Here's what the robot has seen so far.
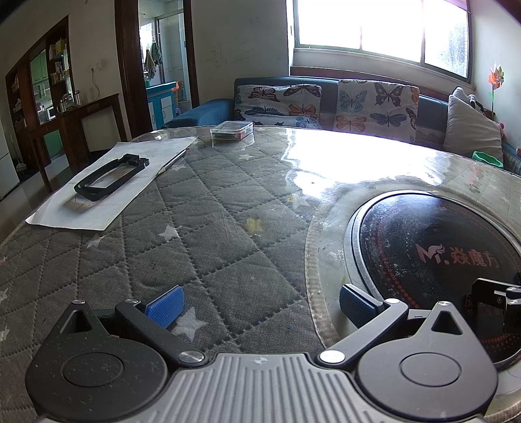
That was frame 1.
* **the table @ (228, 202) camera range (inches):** 10
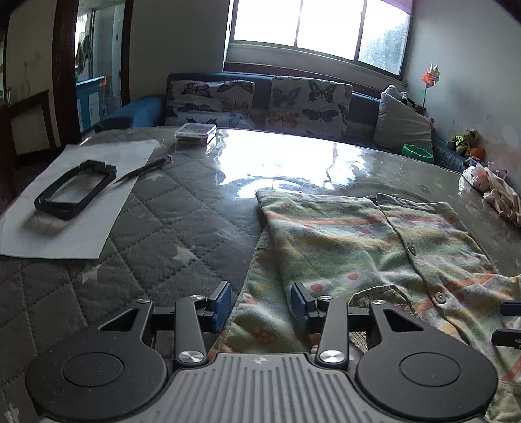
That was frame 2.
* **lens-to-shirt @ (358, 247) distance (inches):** 8
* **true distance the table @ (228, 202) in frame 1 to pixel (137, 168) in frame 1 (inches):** 7
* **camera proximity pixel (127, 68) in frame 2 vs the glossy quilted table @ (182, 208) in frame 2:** glossy quilted table @ (182, 208) in frame 2
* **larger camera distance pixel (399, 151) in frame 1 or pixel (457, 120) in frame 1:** pixel (457, 120) in frame 1
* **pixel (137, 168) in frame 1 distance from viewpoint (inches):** 12
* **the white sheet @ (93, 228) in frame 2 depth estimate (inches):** 8
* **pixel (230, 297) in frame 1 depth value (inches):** 6
